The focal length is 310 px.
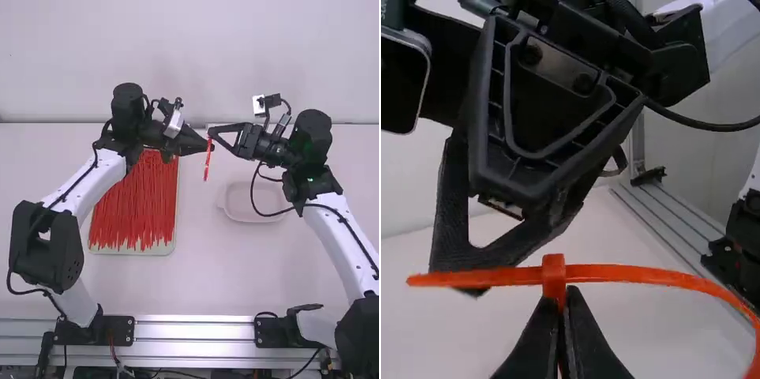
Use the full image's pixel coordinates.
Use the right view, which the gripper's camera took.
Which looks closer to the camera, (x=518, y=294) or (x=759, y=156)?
(x=759, y=156)

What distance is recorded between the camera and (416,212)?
33.97 inches

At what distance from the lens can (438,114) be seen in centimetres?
16.1

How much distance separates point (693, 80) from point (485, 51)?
6.87 inches

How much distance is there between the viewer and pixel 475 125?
0.248 feet

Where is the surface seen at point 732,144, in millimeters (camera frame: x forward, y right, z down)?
(1068, 551, -155)

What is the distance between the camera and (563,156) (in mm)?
89

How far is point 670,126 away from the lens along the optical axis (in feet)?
3.165

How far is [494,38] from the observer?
0.356 feet

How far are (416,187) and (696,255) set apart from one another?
2.365 feet

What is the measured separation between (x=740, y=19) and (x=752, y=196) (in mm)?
240

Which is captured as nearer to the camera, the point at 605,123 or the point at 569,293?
the point at 569,293

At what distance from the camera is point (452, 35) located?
0.140m

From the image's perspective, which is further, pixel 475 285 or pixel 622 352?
pixel 622 352

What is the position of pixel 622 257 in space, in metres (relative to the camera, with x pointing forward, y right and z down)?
(0.663, 0.110, 0.145)

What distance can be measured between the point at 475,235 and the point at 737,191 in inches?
37.91

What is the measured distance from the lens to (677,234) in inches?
26.25
